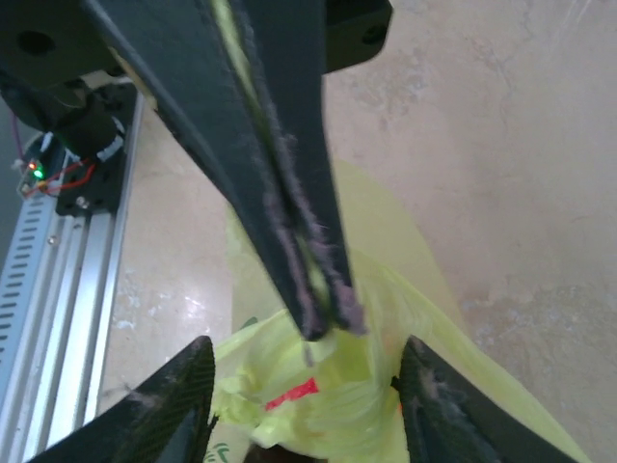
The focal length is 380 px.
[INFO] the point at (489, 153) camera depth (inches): 15.9
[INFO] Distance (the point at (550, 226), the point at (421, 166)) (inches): 5.3
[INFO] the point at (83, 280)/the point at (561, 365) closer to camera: point at (561, 365)
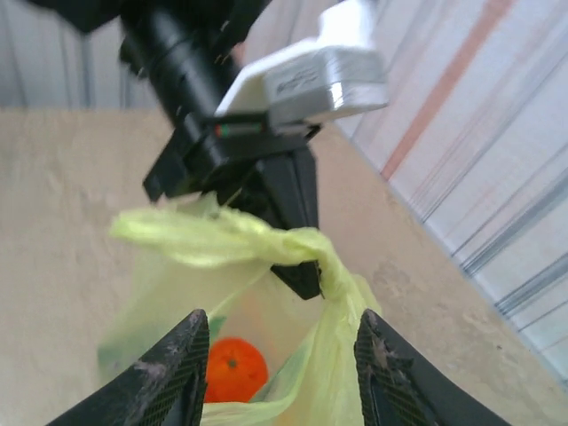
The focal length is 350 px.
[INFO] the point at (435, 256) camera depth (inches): 24.8
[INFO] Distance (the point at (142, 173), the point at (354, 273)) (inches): 14.6
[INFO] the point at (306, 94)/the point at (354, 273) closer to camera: point at (306, 94)
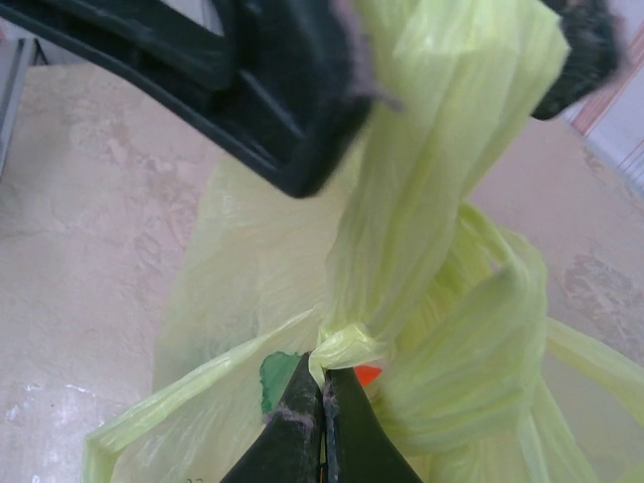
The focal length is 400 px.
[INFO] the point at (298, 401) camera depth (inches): 2.8
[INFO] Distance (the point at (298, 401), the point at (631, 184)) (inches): 23.9
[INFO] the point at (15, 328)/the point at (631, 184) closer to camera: point at (15, 328)
